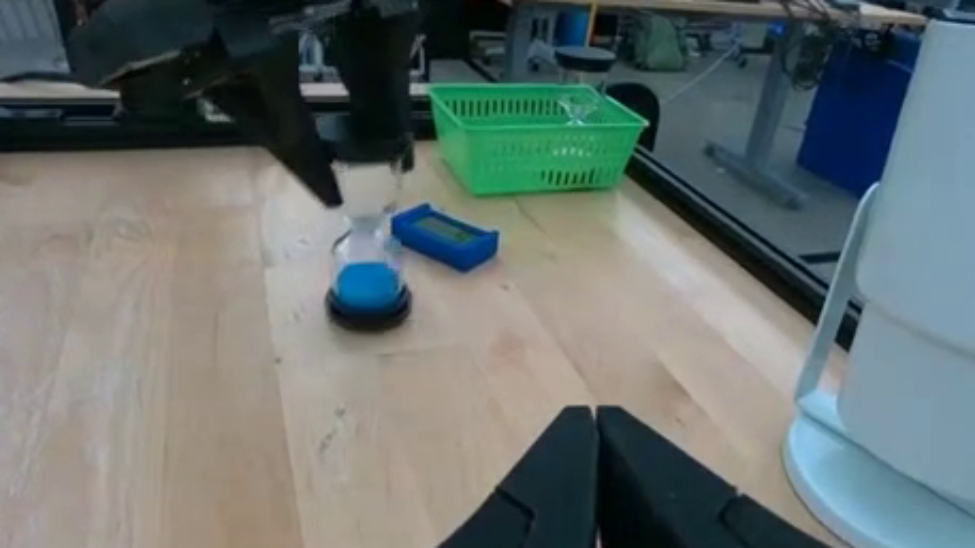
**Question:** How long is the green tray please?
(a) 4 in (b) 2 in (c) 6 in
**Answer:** (c) 6 in

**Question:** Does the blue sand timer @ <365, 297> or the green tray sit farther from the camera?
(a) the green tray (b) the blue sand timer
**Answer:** (a) the green tray

